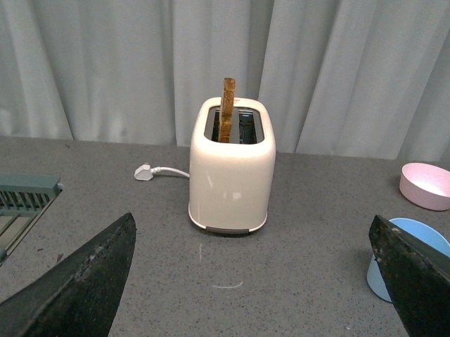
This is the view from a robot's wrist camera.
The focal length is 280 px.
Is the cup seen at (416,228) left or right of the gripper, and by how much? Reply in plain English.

Something like 26.3 centimetres right.

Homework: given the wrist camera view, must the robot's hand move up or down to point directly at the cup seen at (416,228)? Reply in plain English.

Down in the wrist-cam view.

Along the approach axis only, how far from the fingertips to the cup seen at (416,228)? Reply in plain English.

22.4 centimetres more.

